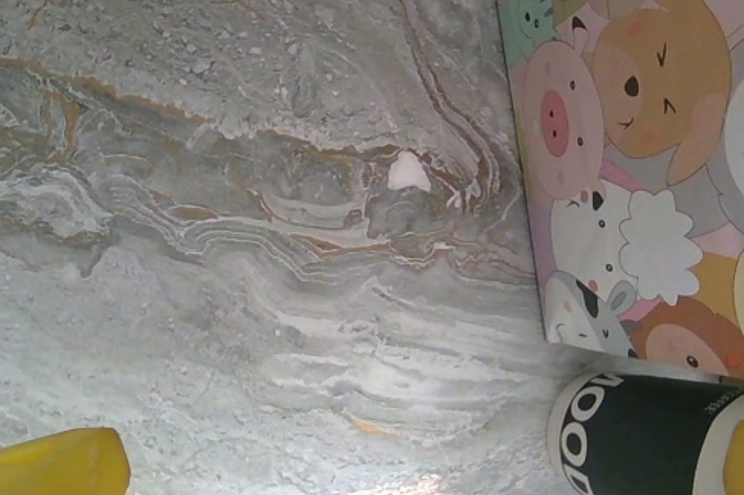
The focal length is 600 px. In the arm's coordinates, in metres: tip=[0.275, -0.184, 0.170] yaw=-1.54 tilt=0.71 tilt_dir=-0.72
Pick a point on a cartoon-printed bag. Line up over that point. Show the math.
Cartoon-printed bag: at (697, 17)
Going straight down, the gripper lands at: (217, 343)
Offset right in the image: about 0.124 m
Offset up in the image: about 0.109 m
Image right, in the arm's axes = (cos(yaw), sin(yaw)) = (cos(-1.54), sin(-1.54)) = (0.031, -1.000)
Image up, in the arm's axes = (-sin(yaw), cos(yaw)) = (1.000, 0.031)
Move = offset right * image right + offset up * image up = 0.124 * (0.031, -1.000) + 0.109 * (1.000, 0.031) = (0.113, -0.121) m
Goal = tip + move = (0.275, -0.184) + (0.113, -0.121) = (0.388, -0.305) m
Length of the move = sqrt(0.113^2 + (-0.121)^2) = 0.166 m
Lined up before moving (within 0.02 m)? 0.166 >= 0.02, so no
